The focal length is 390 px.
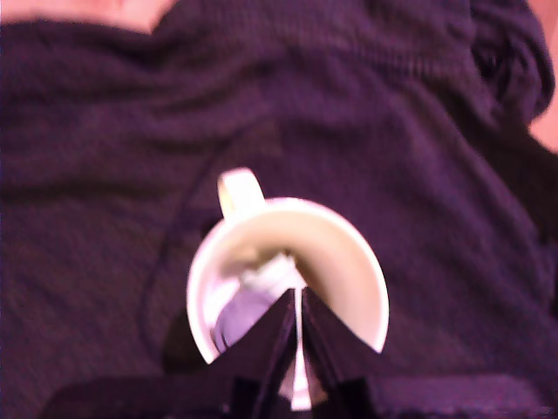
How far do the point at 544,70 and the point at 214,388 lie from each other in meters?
0.334

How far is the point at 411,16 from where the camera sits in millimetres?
256

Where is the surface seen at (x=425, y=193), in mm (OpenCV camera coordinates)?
(94, -13, 257)

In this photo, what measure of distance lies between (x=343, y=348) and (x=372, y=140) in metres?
0.190

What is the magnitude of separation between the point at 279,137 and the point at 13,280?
171 mm

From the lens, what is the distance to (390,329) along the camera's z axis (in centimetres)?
23.8

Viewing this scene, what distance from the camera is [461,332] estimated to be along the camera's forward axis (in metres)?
0.243

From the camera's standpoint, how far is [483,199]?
264 millimetres

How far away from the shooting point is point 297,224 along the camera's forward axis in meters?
0.178

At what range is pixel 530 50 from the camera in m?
0.283

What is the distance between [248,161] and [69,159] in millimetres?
101

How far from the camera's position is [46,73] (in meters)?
0.235

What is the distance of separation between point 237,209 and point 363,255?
0.059 metres

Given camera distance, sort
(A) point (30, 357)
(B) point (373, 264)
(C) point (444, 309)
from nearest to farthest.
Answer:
(B) point (373, 264) < (A) point (30, 357) < (C) point (444, 309)

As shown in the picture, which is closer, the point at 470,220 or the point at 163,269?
the point at 163,269

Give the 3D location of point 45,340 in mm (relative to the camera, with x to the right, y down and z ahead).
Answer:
(-125, 68, 209)

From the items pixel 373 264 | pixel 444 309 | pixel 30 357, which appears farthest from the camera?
pixel 444 309

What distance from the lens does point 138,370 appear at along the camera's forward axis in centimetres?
21.0

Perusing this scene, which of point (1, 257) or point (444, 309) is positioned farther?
point (444, 309)

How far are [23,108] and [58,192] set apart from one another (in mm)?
56

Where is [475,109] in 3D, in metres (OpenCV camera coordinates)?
(0.128, -0.068, 0.261)

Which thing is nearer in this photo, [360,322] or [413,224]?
[360,322]

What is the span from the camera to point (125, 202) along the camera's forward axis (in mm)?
240
